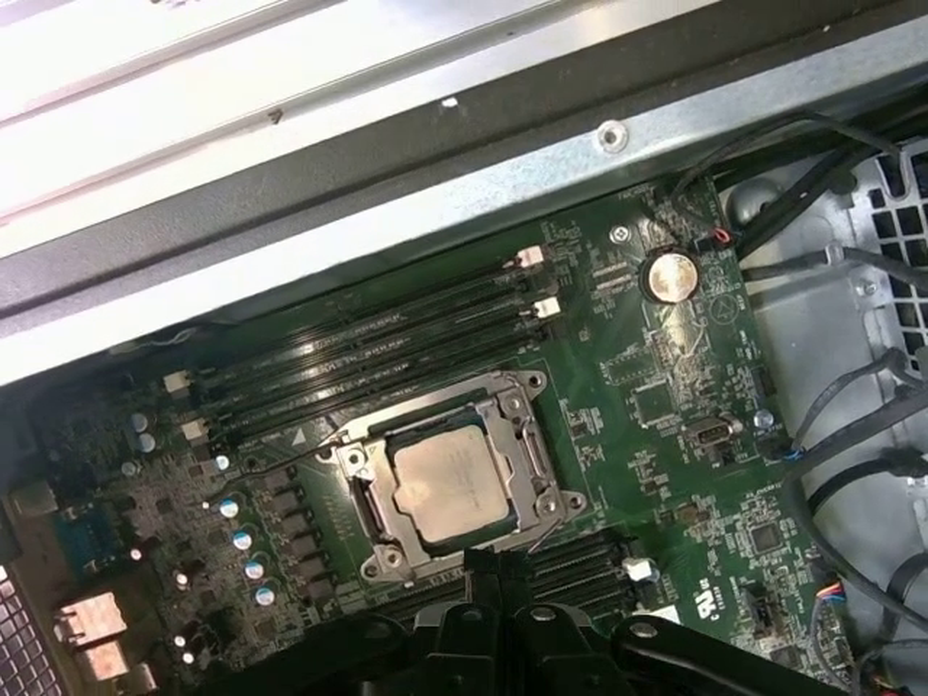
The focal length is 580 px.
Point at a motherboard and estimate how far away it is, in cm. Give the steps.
Pixel: (548, 387)
Opposite edges: (74, 591), (779, 418)
Apparent span = √((779 − 74)² + (591 − 418)²) = 726 px
True span ≈ 30.8 cm
Distance = focal length × true span ÷ apparent span = 580 × 30.8 ÷ 726 = 24.6 cm
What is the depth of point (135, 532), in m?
0.25
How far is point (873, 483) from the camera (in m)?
0.26
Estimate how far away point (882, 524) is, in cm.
26.7
